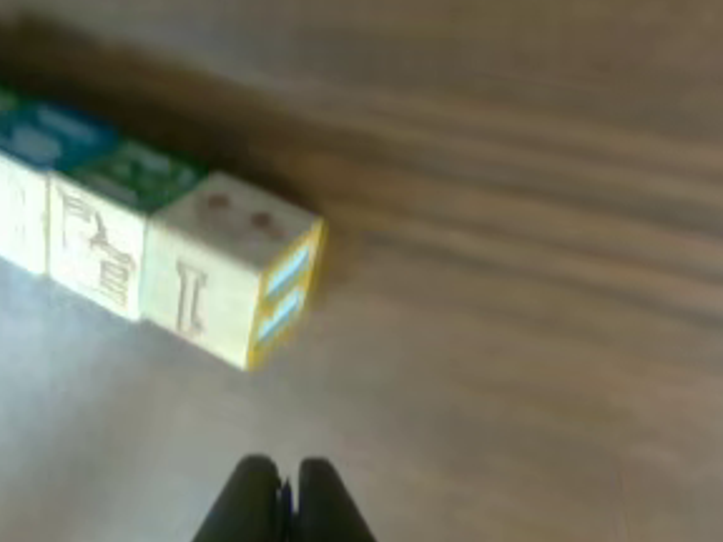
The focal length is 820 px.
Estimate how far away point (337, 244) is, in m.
0.196
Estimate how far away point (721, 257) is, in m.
0.153
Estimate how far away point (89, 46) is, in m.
0.212
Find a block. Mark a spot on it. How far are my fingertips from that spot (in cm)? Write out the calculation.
Where the fingertips would meet: pixel (280, 497), depth ≈ 9.5 cm
Block: pixel (234, 242), depth ≈ 17.8 cm
Forward = object depth − fingertip depth = 17.8 − 9.5 = 8.3 cm
Right of the fingertips ≈ -1.0 cm
Down from the fingertips ≈ -2.5 cm
Straight-line distance = √(forward² + right² + down²) = √(8.3² + (-1.0)² + (-2.5)²) = 8.7 cm
